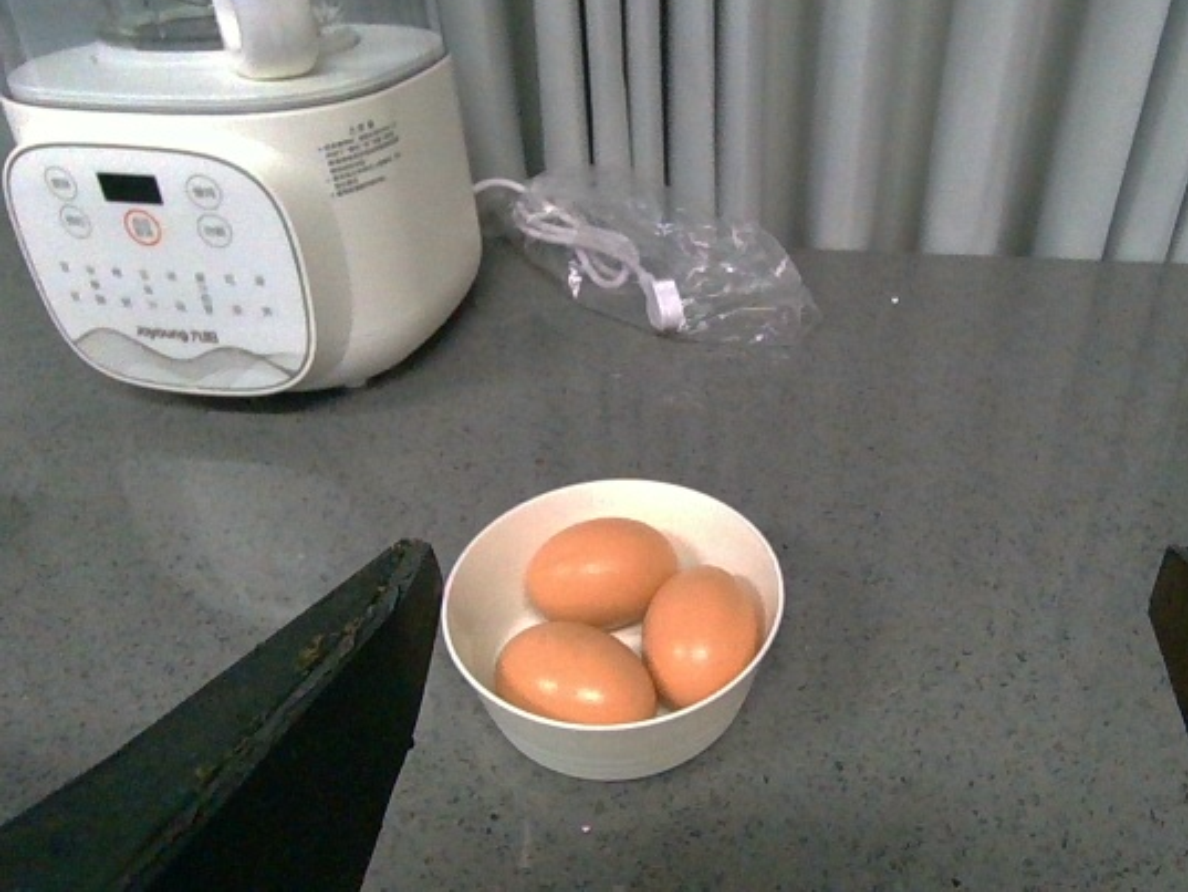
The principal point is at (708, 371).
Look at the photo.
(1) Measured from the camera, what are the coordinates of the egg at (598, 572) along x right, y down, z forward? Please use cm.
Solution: -4.1, 7.5, 32.9
